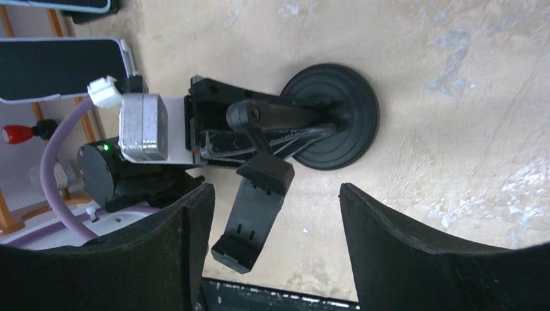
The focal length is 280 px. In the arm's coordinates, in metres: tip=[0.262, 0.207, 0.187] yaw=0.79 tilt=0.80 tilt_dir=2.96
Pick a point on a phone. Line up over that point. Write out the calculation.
Phone: at (50, 66)
Where the gripper would land: (358, 139)
Gap right in the image: about -0.372 m
Gap up in the image: about 0.077 m
Image right, in the arm's axes = (cos(yaw), sin(yaw)) = (cos(0.79), sin(0.79)) = (0.704, 0.710)
Image up, in the arm's axes = (-sin(yaw), cos(yaw)) = (-0.710, 0.704)
Move = gap right * image right + gap up * image up = -0.372 * (0.704, 0.710) + 0.077 * (-0.710, 0.704) = (-0.317, -0.210) m
Goal = tip + move = (0.262, 0.207) + (-0.317, -0.210) = (-0.055, -0.003) m
Distance to move = sqrt((-0.317)^2 + (-0.210)^2) = 0.380 m
Lined up to begin with (within 0.02 m)? 0.380 >= 0.02, so no
